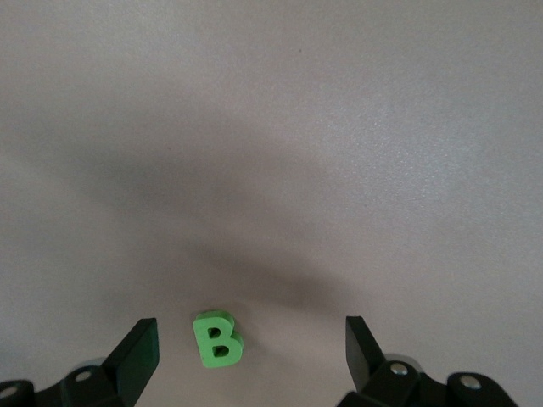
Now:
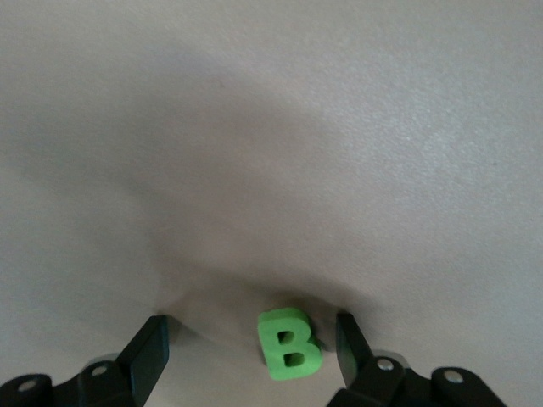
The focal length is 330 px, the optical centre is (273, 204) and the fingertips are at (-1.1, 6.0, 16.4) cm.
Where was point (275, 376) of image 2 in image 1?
[206, 364]
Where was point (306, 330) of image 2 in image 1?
[229, 328]
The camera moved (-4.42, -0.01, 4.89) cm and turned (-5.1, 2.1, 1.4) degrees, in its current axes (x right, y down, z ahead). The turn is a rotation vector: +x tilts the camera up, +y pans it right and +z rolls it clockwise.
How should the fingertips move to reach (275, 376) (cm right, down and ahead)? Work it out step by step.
Match in image 1: (206, 364)
Lens distortion: small
With the camera's turn undone = (206, 364) rotated by (5.1, -2.1, -1.4) degrees = (200, 332)
Disparity in x = 200 - 275 = -75 px
Pixels from centre = 200 - 273 = -73 px
Depth = (focal length · move right - pixels from centre · move ahead) / disparity = (330 · (-4.42) - (-73) · 4.89) / (-75) = (-1458.6 - (-356.97)) / (-75) = -1101.63 / (-75) = 14.7 cm
Right of the camera = (x - centre x) · depth / focal length = (275 - 273) · 14.7 / 330 = 0.1 cm
Down from the camera = (y - centre y) · depth / focal length = (376 - 204) · 14.7 / 330 = 7.7 cm
From the fingertips = (right, down, depth) - fingertips = (0.1, 7.7, 14.7) - (-1.1, 6.0, 16.4) = (1.2, 1.7, -1.7) cm
Between the fingers? maybe
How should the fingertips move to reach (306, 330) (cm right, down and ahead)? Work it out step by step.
Match in image 1: (229, 328)
Lens distortion: small
With the camera's turn undone = (229, 328) rotated by (5.1, -2.1, -1.4) degrees = (221, 297)
Disparity in x = 221 - 306 = -85 px
Pixels from centre = 221 - 273 = -52 px
Depth = (focal length · move right - pixels from centre · move ahead) / disparity = (330 · (-4.42) - (-52) · 4.89) / (-85) = (-1458.6 - (-254.28)) / (-85) = -1204.32 / (-85) = 14.2 cm
Right of the camera = (x - centre x) · depth / focal length = (306 - 273) · 14.2 / 330 = 1.4 cm
Down from the camera = (y - centre y) · depth / focal length = (330 - 204) · 14.2 / 330 = 5.4 cm
From the fingertips = (right, down, depth) - fingertips = (1.4, 5.4, 14.2) - (-1.1, 6.0, 16.4) = (2.5, -0.6, -2.2) cm
Between the fingers? maybe
